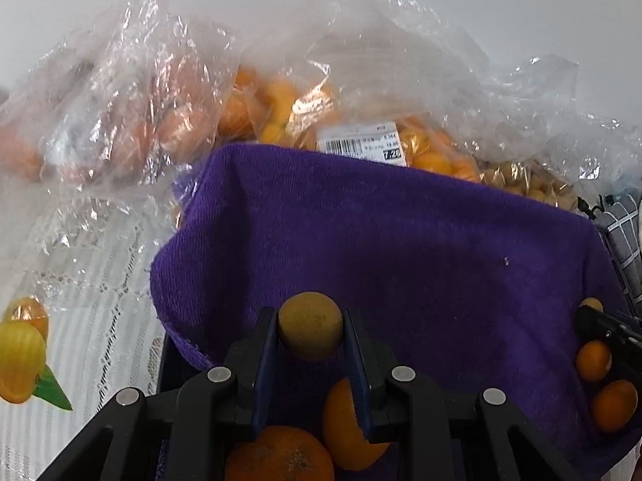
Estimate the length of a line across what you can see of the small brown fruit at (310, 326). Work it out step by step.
True size ≈ 2.6 cm
Opposite edges: (310, 291), (310, 360)
Apparent size = 360 - 291 = 69 px
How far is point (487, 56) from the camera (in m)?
0.185
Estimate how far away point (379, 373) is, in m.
0.075
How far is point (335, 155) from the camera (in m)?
0.168
